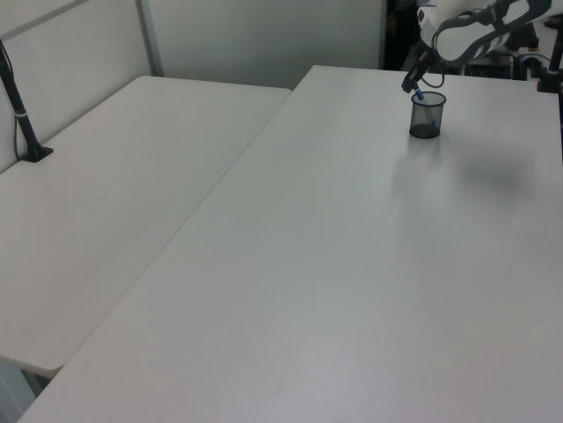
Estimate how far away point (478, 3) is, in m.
1.148
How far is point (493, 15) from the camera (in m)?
1.037
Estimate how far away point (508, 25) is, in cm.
102.6
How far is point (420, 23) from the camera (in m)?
1.291
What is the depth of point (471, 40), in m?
1.086
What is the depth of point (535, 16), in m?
0.989
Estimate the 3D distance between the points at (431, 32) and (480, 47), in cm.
17.9
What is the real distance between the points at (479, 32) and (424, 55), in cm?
23.7
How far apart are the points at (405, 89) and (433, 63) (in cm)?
12.2
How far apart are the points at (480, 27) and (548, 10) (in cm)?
12.5
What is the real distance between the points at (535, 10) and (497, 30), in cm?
7.7
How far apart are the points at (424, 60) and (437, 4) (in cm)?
14.1
